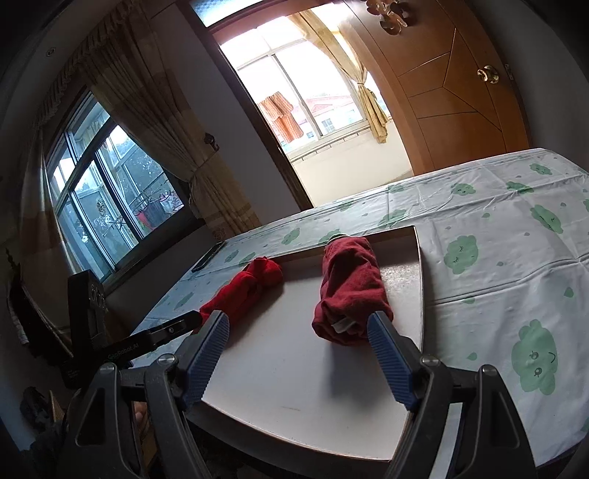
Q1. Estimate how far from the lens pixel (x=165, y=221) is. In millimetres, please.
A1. Looks like 1330 mm.

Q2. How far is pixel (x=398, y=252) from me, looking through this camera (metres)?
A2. The depth is 0.270 m.

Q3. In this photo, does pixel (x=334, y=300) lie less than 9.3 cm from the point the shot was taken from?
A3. no

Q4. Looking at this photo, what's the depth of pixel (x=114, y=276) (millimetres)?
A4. I'd say 1474 mm.

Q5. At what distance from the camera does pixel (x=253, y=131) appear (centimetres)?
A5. That's 108.3 cm.

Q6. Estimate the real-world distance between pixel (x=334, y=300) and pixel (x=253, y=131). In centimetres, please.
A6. Close to 115.8 cm.

